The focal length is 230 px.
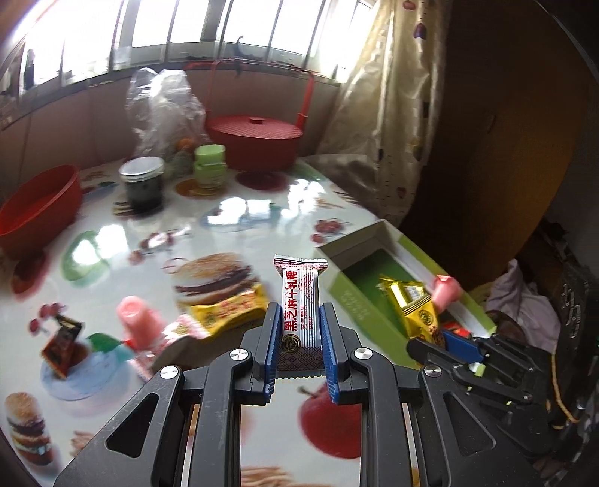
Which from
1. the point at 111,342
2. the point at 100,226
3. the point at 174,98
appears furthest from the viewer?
the point at 174,98

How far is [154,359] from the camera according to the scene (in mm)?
142

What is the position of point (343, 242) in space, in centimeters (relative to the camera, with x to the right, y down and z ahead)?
(5.9, -1.1, 28.9)

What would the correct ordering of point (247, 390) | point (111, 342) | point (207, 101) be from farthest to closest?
point (207, 101)
point (111, 342)
point (247, 390)

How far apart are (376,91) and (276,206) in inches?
24.14

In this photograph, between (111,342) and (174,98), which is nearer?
(111,342)

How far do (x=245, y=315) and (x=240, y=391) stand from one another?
13.4 cm

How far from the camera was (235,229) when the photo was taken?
30.1 centimetres

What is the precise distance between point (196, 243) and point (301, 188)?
0.23 meters

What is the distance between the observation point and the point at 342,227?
1.172 feet

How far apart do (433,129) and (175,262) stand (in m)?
0.77

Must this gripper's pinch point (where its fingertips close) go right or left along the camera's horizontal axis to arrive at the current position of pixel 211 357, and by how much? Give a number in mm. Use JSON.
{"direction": "left", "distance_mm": 75}

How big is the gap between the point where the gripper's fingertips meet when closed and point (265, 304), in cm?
8.7

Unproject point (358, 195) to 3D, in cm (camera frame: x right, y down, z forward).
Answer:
(19.0, -17.4, 68.5)

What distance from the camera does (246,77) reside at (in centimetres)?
46.9

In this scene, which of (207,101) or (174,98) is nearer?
(174,98)

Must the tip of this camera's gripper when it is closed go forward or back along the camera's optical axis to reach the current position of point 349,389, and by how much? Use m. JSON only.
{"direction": "back", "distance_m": 0.065}

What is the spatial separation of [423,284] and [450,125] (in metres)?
0.78

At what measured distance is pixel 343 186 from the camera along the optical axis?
68.5cm

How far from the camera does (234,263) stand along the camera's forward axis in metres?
0.26

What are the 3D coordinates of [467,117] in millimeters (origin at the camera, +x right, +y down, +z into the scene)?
(654, -518, 592)

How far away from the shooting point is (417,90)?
51.1 centimetres

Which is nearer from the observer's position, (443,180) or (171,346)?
(171,346)

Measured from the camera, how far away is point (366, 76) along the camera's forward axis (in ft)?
1.93

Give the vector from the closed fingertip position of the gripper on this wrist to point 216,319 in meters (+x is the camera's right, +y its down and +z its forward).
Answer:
(-0.071, 0.025, 0.057)

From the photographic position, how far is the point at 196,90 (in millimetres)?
415

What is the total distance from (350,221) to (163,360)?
0.33m
